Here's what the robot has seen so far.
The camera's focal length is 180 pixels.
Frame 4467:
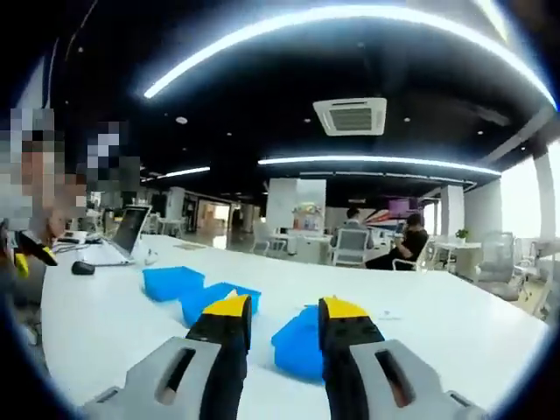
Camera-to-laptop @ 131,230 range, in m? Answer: 0.61
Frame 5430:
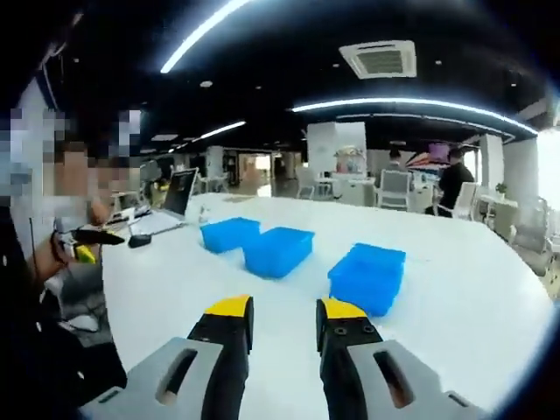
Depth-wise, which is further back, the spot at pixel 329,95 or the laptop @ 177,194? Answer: spot at pixel 329,95
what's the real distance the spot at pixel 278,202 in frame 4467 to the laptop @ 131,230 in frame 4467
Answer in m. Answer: 3.73
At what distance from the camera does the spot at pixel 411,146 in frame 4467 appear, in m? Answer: 2.44
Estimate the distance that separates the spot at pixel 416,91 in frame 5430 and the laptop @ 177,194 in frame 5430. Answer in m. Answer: 3.55
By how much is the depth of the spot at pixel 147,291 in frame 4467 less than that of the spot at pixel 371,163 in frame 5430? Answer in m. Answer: 3.64
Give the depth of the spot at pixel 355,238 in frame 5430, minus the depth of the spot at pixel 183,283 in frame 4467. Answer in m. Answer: 0.15
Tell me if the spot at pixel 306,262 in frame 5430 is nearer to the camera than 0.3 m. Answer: no
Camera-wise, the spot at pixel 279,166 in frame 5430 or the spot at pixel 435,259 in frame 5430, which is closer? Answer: spot at pixel 435,259 in frame 5430
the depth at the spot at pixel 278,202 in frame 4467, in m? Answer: 4.29
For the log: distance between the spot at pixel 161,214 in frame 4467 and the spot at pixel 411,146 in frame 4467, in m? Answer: 5.91
